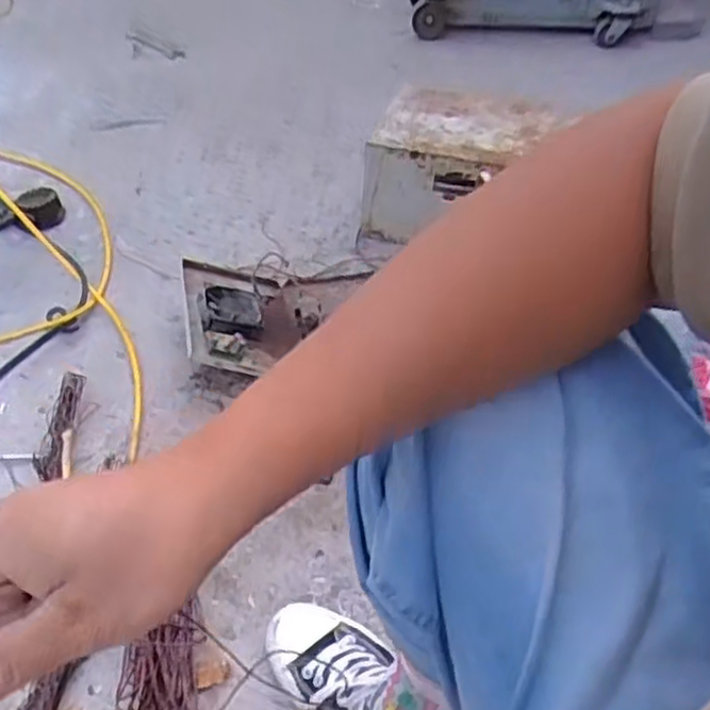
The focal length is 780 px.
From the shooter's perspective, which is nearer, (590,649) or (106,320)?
(590,649)

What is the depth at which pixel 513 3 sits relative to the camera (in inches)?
72.17

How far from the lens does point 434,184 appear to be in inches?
48.91

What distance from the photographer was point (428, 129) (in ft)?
4.009

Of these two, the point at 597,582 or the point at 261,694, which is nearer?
the point at 597,582

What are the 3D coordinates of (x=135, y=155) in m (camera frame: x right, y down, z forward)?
(-0.397, -0.355, 1.428)

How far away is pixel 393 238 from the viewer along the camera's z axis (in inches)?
52.47

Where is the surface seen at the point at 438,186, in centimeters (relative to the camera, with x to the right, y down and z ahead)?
(12.5, -25.5, 124.8)

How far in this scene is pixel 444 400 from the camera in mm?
327

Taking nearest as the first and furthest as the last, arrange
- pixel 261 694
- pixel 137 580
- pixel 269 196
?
pixel 137 580 < pixel 261 694 < pixel 269 196

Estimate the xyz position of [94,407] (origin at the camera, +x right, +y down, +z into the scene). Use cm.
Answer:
(-34.0, 6.8, 99.5)

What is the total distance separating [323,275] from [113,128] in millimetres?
564

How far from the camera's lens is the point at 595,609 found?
0.352 meters

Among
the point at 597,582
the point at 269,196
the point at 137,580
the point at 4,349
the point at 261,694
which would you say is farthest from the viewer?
the point at 269,196

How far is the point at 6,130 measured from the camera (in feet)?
4.896

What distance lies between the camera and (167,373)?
42.18 inches

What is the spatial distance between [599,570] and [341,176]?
3.723ft

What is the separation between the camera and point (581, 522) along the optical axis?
1.136ft

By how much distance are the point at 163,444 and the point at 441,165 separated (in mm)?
579

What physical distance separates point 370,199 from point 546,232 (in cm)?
92.8

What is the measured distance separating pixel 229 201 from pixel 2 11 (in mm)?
783

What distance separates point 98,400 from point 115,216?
0.409 meters

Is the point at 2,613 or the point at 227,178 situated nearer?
the point at 2,613
